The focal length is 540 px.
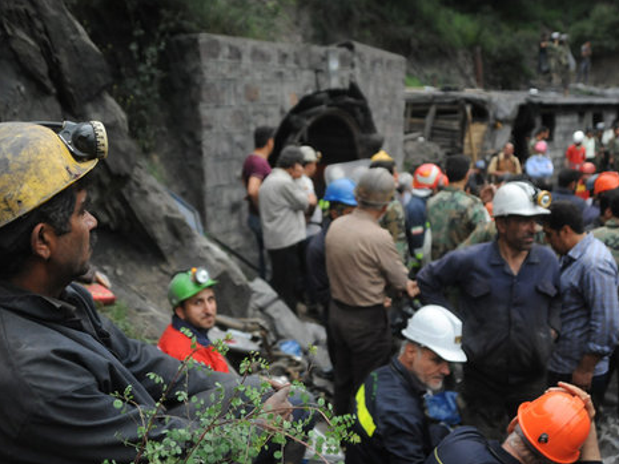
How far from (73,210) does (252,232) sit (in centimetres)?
654

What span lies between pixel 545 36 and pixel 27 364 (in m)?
28.1

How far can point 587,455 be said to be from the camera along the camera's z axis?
92.5 inches

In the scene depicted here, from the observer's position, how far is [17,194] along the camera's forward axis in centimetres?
142

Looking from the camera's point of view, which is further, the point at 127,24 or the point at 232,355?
the point at 127,24

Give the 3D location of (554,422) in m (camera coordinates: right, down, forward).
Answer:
(1.00, 0.78, 2.23)

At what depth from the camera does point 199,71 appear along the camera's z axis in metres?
7.05

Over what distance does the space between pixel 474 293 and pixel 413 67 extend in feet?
67.1

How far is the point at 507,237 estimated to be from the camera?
358 cm

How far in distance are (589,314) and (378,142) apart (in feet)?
17.0

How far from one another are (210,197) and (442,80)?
719 inches

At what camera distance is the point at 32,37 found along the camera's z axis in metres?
4.49

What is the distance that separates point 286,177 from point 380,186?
2.62 meters

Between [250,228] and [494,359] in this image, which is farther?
[250,228]

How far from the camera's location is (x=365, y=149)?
10.2 metres

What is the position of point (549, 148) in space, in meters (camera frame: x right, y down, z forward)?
(8.28, -2.89, 18.95)

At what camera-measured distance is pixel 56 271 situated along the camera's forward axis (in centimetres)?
153

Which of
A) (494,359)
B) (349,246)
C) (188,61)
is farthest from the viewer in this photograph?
(188,61)

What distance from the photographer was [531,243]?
11.7 feet

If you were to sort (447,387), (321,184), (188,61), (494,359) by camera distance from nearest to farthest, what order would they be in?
(494,359)
(447,387)
(188,61)
(321,184)

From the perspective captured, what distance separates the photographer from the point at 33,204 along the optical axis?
143cm

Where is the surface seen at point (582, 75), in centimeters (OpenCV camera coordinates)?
(1390, -800, 2801)

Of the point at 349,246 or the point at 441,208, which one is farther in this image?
the point at 441,208
